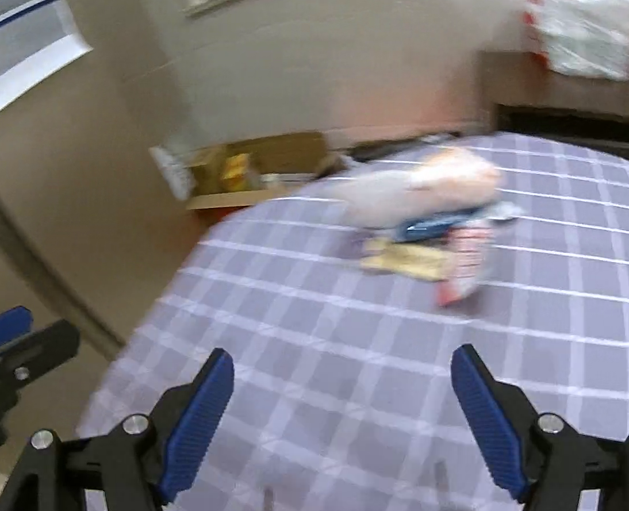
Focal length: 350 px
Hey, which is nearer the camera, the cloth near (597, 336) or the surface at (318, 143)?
Between the surface at (318, 143) and the cloth near (597, 336), the nearer to the camera turns out to be the cloth near (597, 336).
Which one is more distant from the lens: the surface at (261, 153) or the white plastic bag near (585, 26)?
From the camera's viewpoint, the farther of the surface at (261, 153) and the white plastic bag near (585, 26) is the surface at (261, 153).
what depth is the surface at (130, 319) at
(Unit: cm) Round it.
From the viewpoint of this photo, the surface at (130, 319) is 81 cm away.
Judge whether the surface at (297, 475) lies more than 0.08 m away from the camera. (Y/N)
Y
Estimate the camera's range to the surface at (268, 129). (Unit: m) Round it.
The surface at (268, 129) is at a depth of 1.18 m.
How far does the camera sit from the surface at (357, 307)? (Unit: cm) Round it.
The surface at (357, 307) has a depth from the camera of 22 cm.
